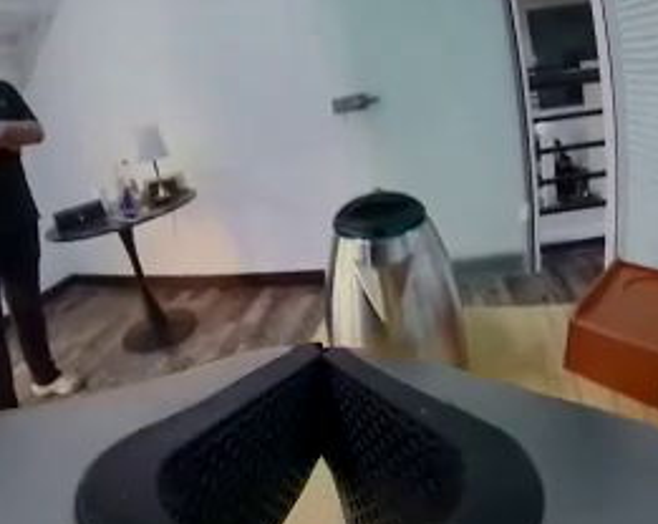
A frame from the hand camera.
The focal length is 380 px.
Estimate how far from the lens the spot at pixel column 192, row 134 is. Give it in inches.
Roughly 78.4 inches from the viewpoint.

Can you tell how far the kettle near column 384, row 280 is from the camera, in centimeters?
Approximately 35.3 centimeters.

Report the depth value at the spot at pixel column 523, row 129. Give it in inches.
Close to 62.7 inches.

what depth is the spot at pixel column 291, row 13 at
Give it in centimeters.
Roughly 156.3 centimeters.

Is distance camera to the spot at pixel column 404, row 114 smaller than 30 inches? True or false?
False.

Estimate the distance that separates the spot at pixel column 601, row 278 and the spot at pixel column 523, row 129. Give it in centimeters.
approx 145.8 centimeters

